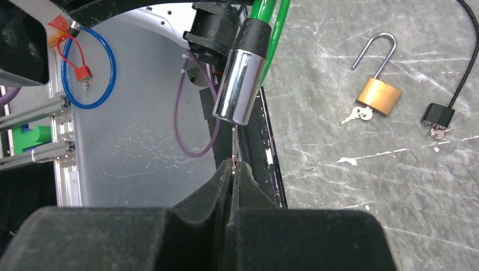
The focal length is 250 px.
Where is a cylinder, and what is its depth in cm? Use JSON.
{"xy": [247, 57], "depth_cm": 13.1}
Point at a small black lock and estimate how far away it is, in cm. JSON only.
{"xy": [438, 114], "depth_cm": 37.5}
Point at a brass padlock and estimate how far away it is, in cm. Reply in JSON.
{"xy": [379, 95], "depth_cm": 40.5}
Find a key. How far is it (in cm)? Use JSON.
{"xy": [355, 114], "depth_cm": 42.9}
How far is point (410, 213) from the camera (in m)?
0.39
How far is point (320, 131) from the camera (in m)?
0.45
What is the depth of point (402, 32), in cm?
41.5
